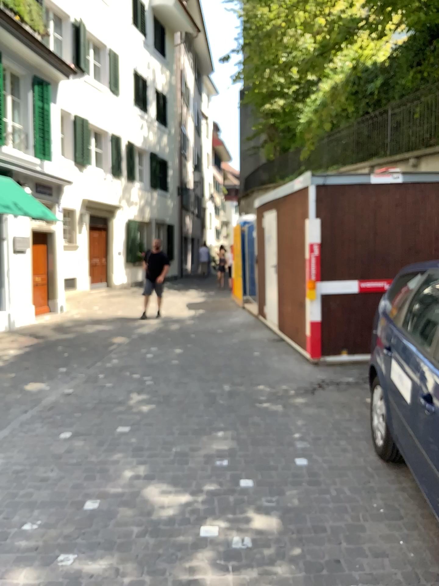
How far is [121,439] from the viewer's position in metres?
4.09

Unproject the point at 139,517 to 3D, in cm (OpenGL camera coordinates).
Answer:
(-48, -134, -293)

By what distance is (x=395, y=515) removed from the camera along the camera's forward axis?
9.39 ft

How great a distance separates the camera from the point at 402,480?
10.6 ft

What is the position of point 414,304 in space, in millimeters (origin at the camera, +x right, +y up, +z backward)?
(1230, -84, -3152)

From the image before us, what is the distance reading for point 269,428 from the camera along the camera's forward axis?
426 cm

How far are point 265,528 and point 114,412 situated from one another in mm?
2336

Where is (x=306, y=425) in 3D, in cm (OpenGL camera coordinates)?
(74, -116, -427)

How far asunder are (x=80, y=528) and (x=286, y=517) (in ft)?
3.89

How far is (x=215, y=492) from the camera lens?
320 centimetres

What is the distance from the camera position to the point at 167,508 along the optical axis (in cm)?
302

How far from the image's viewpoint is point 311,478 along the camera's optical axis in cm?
334

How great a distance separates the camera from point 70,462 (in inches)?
146

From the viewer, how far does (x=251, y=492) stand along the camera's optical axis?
3.18 meters
